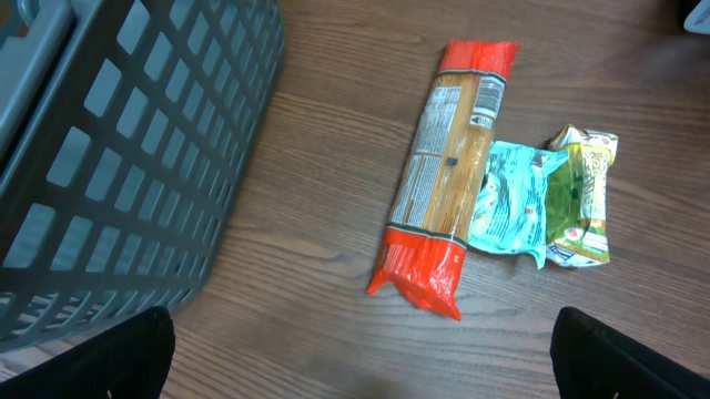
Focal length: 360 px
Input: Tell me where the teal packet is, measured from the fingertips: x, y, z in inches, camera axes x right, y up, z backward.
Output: (5.6, 0.2, -9.6)
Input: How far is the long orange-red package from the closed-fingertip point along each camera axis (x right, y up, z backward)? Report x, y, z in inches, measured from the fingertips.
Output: (2.4, -0.5, -9.2)
